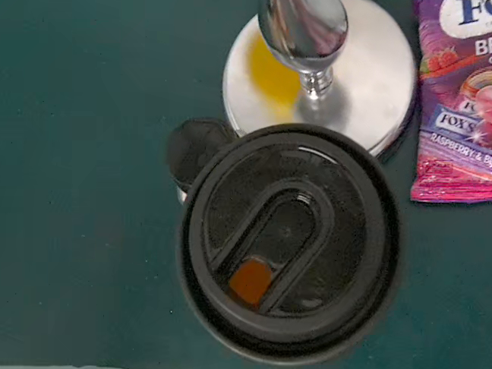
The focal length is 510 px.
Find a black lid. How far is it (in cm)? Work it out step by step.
Position in the image: (289, 226)
Edges: (181, 243), (398, 243)
Apparent span = 398 - 181 = 217 px
Real span ≈ 8.2 cm
Depth = focal length × real span / apparent span = 510 × 8.2 / 217 = 19.3 cm
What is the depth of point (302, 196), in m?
0.19
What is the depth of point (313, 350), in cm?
18.6
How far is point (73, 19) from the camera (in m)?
0.45
